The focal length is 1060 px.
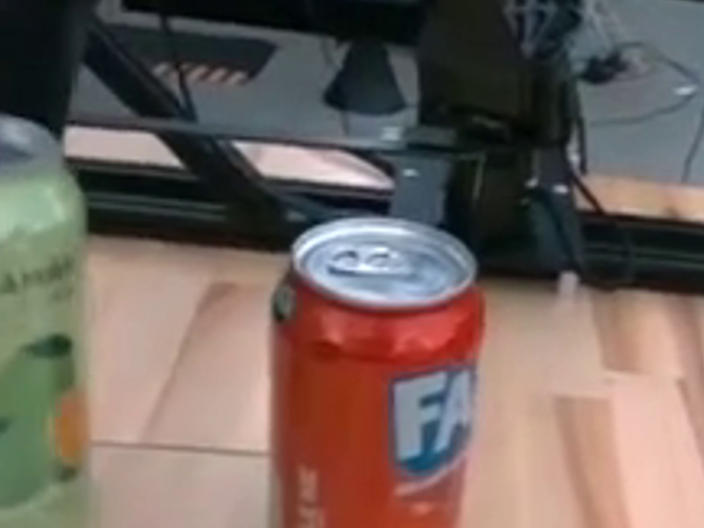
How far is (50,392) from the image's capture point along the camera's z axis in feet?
0.980

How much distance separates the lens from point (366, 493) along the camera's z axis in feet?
1.051

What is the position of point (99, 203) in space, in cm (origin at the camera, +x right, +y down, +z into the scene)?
(-15.5, -3.5, 69.9)

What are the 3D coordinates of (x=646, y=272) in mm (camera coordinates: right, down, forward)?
(191, 5, 668)

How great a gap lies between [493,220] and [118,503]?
338 millimetres

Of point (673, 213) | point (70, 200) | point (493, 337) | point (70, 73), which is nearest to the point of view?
point (70, 200)

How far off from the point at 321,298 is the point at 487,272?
378mm

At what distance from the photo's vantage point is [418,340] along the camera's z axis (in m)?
0.299

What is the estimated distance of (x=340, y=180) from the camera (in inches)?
30.73

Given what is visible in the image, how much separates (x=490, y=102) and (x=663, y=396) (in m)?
0.194

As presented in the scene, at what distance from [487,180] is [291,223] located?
4.87 inches

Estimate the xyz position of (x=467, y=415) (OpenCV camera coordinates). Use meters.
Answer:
(0.037, 0.048, 0.327)

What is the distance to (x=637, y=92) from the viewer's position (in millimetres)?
3501

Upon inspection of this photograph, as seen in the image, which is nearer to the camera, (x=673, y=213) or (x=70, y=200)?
(x=70, y=200)

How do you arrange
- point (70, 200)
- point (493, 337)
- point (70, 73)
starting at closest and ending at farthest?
point (70, 200) → point (70, 73) → point (493, 337)

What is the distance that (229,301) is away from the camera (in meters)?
0.630

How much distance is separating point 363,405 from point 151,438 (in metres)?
0.229

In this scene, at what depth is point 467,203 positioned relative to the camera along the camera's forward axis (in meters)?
0.665

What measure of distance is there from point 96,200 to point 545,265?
28.7cm

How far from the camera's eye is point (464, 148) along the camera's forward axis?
656 millimetres

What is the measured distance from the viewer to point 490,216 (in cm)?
66.4
